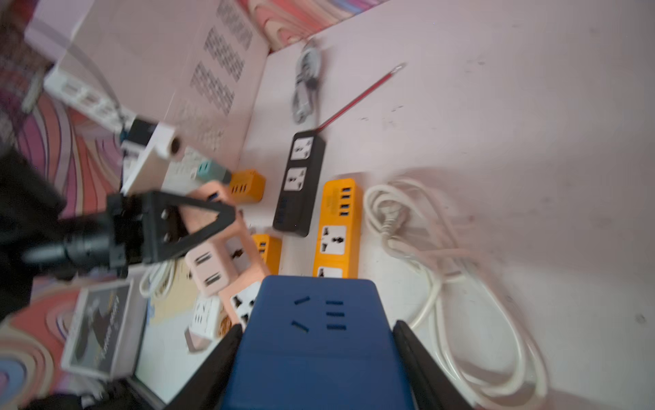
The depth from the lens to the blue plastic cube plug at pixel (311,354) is 0.08 metres.
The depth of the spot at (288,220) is 0.34 metres.
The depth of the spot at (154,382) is 0.41 metres.
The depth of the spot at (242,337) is 0.09 metres.
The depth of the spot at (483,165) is 0.27 metres.
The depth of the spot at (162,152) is 0.23 metres.
